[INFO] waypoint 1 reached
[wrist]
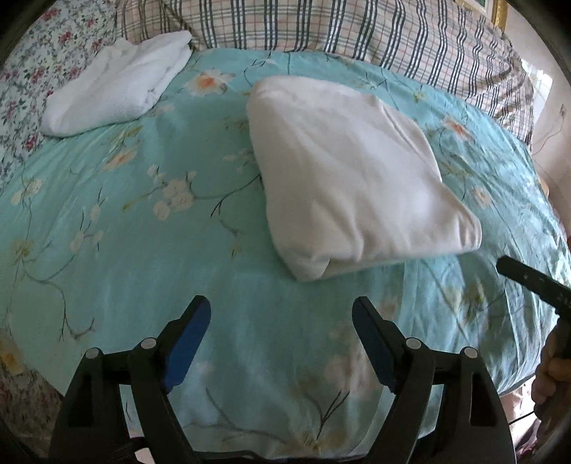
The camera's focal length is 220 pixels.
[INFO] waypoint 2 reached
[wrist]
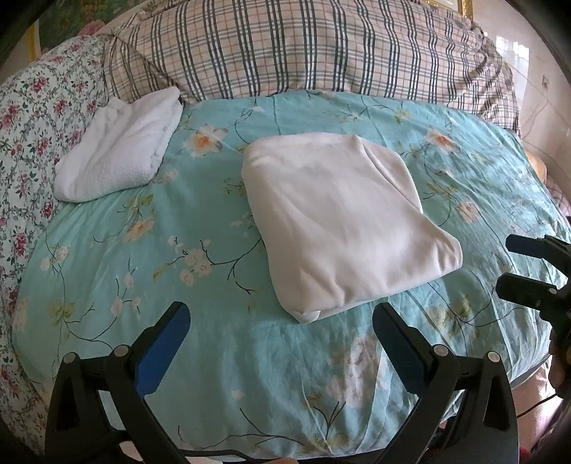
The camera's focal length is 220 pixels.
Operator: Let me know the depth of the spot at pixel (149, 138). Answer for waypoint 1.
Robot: 259 millimeters
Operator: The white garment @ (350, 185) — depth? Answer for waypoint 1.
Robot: 157 millimeters
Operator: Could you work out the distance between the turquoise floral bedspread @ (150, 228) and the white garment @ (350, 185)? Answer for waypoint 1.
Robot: 184 millimeters
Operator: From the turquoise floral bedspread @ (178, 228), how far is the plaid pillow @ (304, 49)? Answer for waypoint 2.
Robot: 507 millimeters
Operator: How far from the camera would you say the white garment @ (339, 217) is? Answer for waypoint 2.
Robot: 237 millimeters
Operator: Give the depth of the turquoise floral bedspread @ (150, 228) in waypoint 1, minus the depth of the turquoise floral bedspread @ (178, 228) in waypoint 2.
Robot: -120 millimeters
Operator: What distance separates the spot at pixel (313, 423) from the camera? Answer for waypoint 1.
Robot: 115 millimeters
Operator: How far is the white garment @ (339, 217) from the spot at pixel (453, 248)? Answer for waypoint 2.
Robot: 164 millimeters
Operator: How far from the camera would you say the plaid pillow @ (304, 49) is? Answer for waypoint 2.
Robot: 396 millimeters
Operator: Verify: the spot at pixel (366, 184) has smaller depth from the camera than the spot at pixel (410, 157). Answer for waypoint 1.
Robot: Yep
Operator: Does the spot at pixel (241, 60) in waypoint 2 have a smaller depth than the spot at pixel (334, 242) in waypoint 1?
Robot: Nope
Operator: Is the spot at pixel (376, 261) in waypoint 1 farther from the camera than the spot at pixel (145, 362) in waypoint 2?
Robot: Yep
